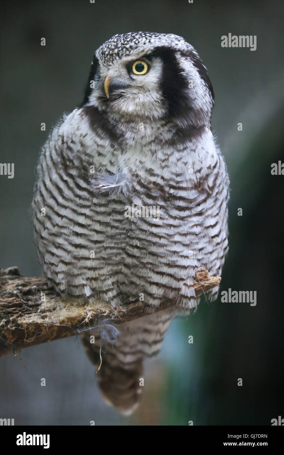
0.25 metres: is the owl at pixel <133, 182> wider than that? Answer yes or no. no
Looking at this photo, what's the depth of the owl at pixel <133, 182>? about 0.441 metres
